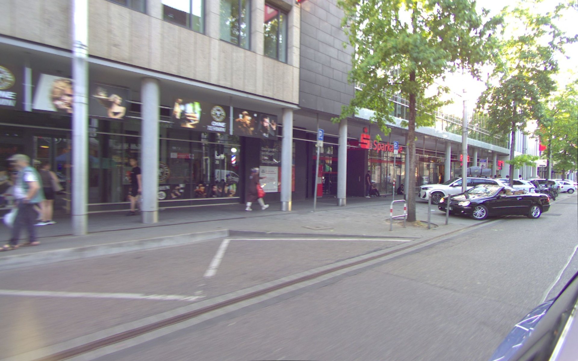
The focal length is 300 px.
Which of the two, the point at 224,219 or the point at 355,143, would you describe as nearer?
the point at 224,219

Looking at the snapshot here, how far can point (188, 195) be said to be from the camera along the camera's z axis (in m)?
12.2

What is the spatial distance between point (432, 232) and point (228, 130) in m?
6.88

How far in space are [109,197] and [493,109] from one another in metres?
22.5

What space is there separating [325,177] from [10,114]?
57.9 ft

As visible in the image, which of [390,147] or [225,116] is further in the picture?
[390,147]

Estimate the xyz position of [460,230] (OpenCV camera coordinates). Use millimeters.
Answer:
(5233, 1534, 8904)

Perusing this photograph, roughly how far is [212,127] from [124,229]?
391 cm

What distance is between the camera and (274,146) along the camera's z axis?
583 inches

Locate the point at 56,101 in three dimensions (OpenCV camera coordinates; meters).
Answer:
(-5.22, -1.65, 6.82)

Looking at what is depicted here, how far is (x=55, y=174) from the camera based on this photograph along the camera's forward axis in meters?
7.76

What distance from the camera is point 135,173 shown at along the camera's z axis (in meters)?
9.41

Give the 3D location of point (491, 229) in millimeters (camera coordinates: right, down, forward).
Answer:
(6114, 1511, 8840)

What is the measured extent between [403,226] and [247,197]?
222 inches

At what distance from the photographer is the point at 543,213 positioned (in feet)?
43.5

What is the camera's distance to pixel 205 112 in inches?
365

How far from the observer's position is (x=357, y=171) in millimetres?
20626

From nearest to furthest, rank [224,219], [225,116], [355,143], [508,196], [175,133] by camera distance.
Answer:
1. [224,219]
2. [225,116]
3. [508,196]
4. [175,133]
5. [355,143]

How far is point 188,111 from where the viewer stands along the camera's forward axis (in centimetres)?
891

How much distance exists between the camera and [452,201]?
12.2 m

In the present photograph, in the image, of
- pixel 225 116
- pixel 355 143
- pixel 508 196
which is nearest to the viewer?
pixel 225 116

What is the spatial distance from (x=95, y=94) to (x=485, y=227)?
1169 centimetres

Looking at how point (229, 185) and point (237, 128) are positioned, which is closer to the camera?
point (237, 128)
